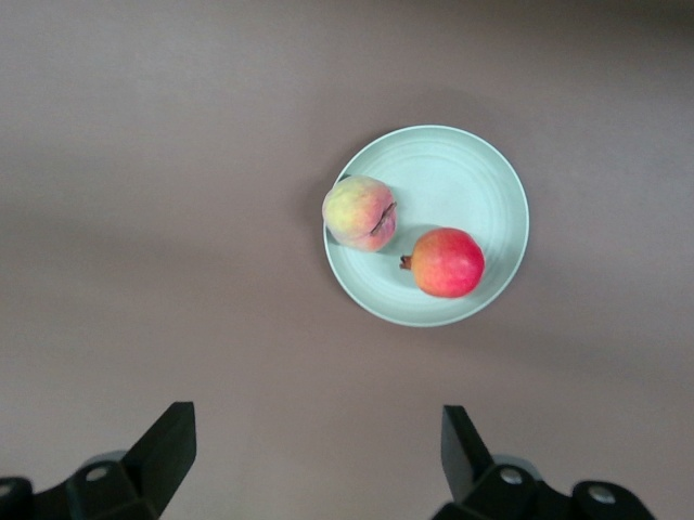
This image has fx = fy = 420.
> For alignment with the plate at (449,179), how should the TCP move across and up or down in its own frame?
5.0 in to the right; 4.6 in up
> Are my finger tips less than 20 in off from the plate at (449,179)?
Yes
